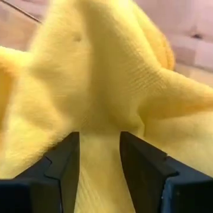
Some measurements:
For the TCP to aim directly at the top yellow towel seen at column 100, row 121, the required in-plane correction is 1 mm to the left and 6 mm up.
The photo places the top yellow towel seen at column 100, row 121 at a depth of 118 mm.
